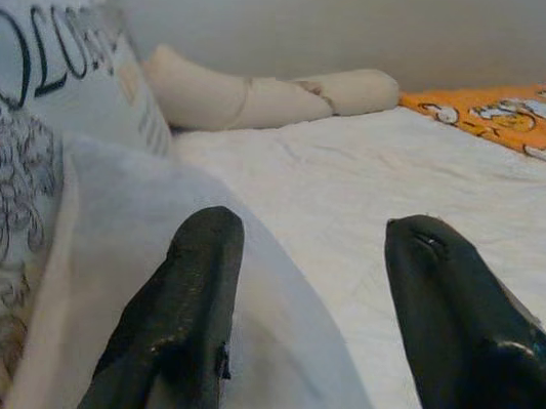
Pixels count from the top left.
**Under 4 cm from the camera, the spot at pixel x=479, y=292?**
no

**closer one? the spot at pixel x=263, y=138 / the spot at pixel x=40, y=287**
The spot at pixel x=40, y=287 is closer to the camera.

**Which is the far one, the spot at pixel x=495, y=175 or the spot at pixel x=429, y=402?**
The spot at pixel x=495, y=175 is further away.

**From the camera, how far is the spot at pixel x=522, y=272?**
About 52.4 cm from the camera.

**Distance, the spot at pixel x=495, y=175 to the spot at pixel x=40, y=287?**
My estimate is 78.3 cm.

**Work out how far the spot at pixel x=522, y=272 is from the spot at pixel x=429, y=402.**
roughly 53.7 cm

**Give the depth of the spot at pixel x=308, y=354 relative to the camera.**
About 17.7 cm from the camera.

